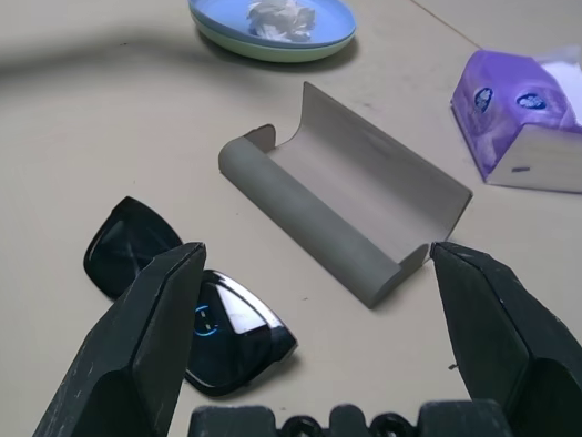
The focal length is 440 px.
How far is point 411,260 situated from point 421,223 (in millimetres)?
48

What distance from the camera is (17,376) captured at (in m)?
0.198

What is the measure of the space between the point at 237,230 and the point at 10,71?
262 millimetres

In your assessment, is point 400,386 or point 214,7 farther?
point 214,7

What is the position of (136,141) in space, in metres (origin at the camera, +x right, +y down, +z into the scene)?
(-0.119, -0.060, 0.331)

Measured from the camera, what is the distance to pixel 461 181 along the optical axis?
1.193ft

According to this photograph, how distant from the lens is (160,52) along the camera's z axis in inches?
16.92

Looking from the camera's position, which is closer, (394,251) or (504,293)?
(504,293)

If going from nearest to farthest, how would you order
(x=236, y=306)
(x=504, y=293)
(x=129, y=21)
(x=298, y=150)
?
(x=504, y=293) → (x=236, y=306) → (x=298, y=150) → (x=129, y=21)

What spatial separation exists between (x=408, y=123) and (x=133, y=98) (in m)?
0.249

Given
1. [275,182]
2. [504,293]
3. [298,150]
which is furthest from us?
[298,150]

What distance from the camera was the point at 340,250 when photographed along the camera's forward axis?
0.266 m

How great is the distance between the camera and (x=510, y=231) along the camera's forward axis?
0.329 metres

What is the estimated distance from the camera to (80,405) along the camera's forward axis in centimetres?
6.6

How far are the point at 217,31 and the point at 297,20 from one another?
3.14 inches

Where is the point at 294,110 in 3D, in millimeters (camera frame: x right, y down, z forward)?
(3, -98, 397)

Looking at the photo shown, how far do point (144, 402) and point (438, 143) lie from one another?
14.59 inches

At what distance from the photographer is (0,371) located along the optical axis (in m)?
0.198

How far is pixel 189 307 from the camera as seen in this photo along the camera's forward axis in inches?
4.23

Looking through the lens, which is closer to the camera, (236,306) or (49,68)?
(236,306)

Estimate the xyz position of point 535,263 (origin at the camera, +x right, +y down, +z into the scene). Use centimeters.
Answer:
(17.2, 3.2, 31.0)

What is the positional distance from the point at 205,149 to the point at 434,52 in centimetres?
34.3

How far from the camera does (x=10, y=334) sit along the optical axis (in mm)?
211
